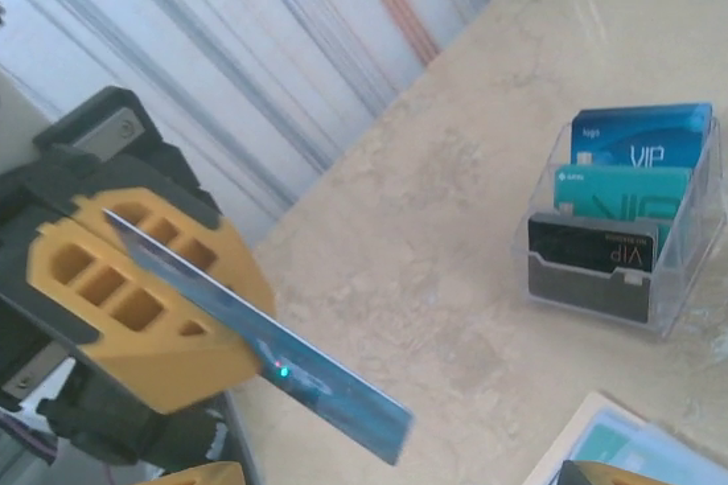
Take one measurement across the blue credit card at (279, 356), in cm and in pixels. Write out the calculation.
Real size ≈ 8.6 cm
Opposite edges: (130, 256), (405, 441)
Apparent size = √((405 - 130)² + (441 - 256)²) = 331 px
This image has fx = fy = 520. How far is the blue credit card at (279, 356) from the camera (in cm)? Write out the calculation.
Distance from the camera = focal length · real size / apparent size = 520 · 8.6 / 331 = 13.5 cm
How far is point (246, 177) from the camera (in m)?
0.726
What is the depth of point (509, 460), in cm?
32.4
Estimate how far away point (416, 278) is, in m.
0.471
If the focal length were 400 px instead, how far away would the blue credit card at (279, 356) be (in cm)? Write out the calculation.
Distance from the camera = focal length · real size / apparent size = 400 · 8.6 / 331 = 10.4 cm
